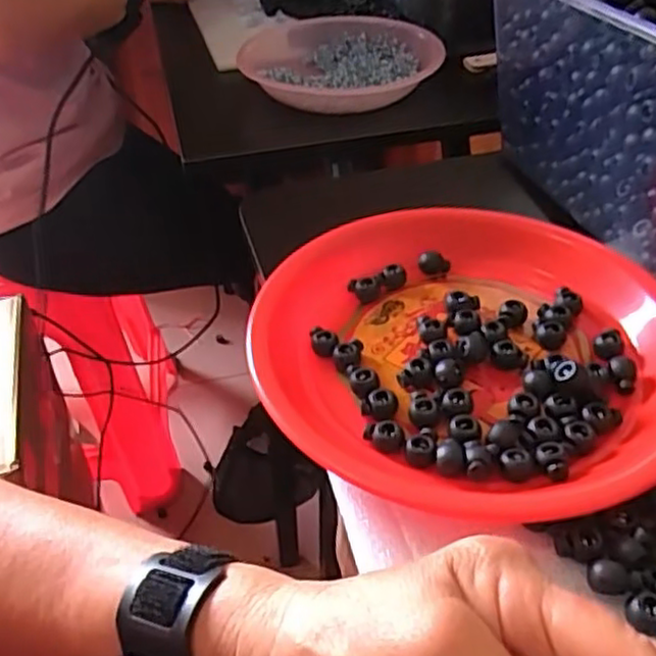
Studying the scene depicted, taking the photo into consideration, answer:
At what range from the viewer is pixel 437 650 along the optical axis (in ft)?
0.675

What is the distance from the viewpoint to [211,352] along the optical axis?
1.537 metres

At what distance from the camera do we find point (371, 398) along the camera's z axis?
364mm

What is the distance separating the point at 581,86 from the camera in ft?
1.494

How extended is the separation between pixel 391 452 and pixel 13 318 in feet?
2.209

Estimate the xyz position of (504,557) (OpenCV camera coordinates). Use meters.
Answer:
(0.056, 0.073, 0.229)

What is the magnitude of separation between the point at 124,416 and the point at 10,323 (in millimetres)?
279

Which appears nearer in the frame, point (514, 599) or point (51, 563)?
point (514, 599)

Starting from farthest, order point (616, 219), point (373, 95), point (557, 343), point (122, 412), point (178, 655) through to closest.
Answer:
point (122, 412) → point (373, 95) → point (616, 219) → point (557, 343) → point (178, 655)

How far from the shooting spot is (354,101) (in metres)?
0.634

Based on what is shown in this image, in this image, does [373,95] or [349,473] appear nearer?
[349,473]

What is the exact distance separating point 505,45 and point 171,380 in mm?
1068

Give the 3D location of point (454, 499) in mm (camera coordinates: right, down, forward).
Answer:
(54, 73, 307)

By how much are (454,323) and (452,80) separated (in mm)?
412

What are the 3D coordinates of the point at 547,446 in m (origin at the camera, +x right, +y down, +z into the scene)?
(0.103, 0.056, 0.341)

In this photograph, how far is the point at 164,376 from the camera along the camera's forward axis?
1.451 meters

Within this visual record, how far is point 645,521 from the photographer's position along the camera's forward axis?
0.317m

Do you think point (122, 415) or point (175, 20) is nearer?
point (175, 20)

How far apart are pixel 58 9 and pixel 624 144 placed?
1.845 ft

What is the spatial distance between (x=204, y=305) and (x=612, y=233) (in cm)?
118.4

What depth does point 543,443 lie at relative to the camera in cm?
34.2

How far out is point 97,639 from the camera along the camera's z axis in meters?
0.278

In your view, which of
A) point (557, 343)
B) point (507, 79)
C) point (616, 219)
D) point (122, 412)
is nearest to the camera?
point (557, 343)
